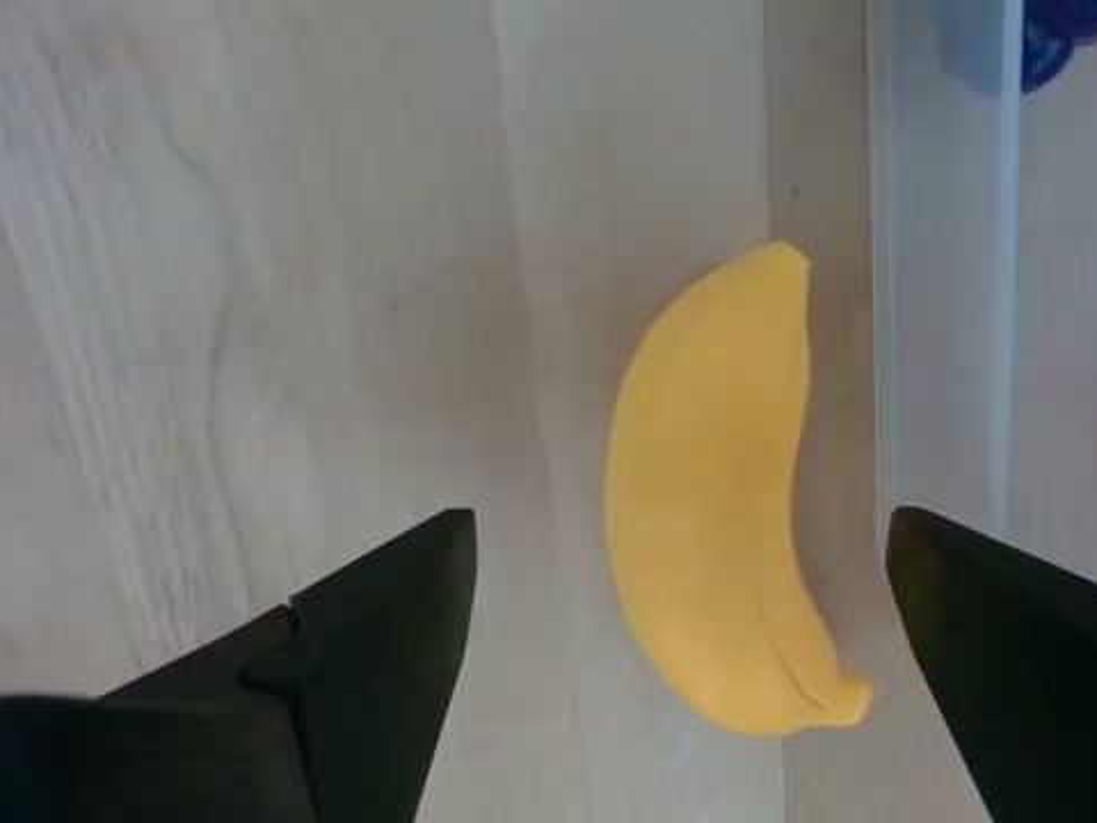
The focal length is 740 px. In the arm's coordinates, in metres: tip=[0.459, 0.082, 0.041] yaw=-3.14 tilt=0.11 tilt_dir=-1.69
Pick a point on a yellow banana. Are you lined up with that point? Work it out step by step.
Yellow banana: pixel (725, 625)
Where the gripper would land: (682, 511)
Offset right in the image: about 0.008 m
Offset up in the image: about -0.022 m
Image right, in the arm's axes = (cos(yaw), sin(yaw)) = (cos(-3.14), sin(-3.14)) = (-1.000, -0.002)
Image up, in the arm's axes = (-sin(yaw), cos(yaw)) = (0.002, -1.000)
Move = offset right * image right + offset up * image up = 0.008 * (-1.000, -0.002) + (-0.022) * (0.002, -1.000) = (-0.008, 0.022) m
Goal = tip + move = (0.459, 0.082) + (-0.008, 0.022) = (0.451, 0.104) m
Distance to move = sqrt((-0.008)^2 + 0.022^2) = 0.023 m
Lined up (within 0.02 m)? 0.023 >= 0.02, so no
